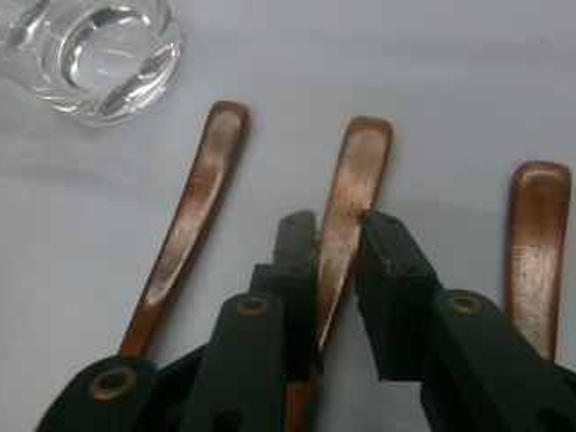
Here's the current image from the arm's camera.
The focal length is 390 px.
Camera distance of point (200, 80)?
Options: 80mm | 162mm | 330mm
162mm
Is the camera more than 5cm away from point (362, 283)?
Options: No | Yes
Yes
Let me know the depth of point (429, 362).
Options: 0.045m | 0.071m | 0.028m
0.071m
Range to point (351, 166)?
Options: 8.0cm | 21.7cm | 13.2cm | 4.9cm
13.2cm
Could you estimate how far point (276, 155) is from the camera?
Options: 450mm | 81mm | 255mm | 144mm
144mm
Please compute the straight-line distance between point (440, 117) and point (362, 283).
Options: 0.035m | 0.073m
0.073m
